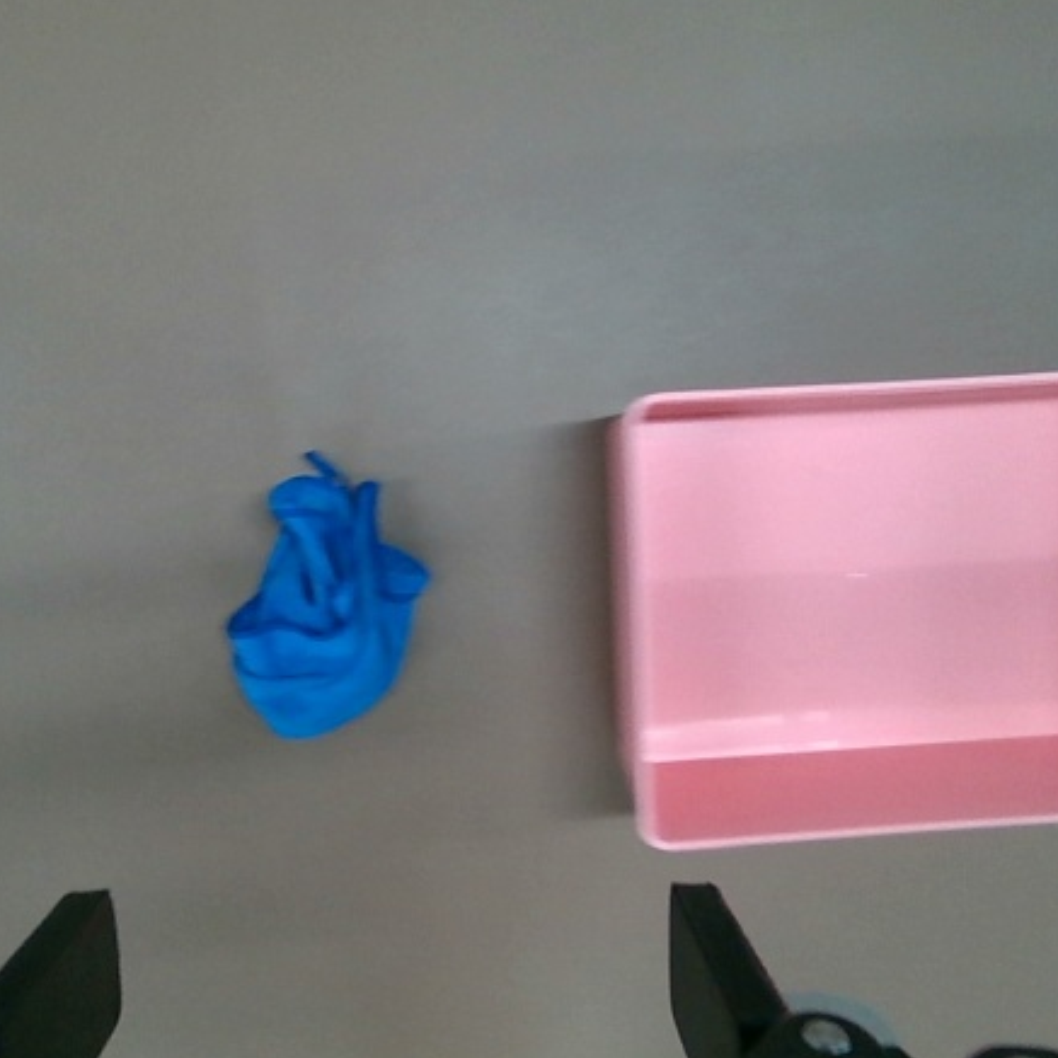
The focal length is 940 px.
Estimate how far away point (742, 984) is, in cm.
11.7
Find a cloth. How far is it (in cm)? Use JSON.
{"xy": [318, 642], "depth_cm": 53.8}
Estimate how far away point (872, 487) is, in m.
0.566
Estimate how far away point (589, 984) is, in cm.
61.9
